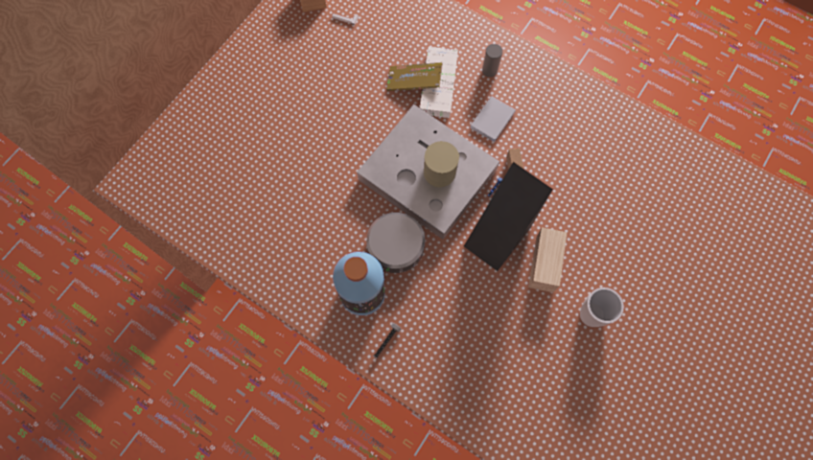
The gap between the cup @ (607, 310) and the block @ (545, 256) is 0.040 metres.
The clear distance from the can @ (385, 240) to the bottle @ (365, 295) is 0.011 metres.
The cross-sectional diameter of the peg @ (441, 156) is 0.050 metres.
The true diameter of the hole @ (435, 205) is 0.020 metres.
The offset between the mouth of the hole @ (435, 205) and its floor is 0.008 metres.
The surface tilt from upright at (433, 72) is 71°.
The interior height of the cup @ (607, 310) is 0.062 metres.
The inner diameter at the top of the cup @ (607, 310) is 0.044 metres.
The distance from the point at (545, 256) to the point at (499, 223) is 0.082 metres.
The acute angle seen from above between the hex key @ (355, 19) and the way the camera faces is 71°.
